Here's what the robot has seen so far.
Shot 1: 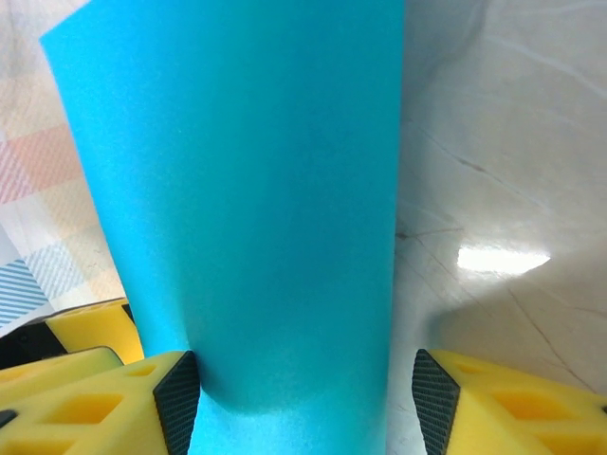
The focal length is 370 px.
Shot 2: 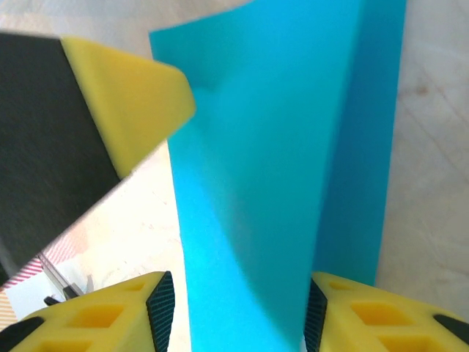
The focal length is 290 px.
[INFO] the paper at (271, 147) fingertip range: 2 inches
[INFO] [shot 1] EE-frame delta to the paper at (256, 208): left by 0 inches, up by 2 inches, back by 0 inches
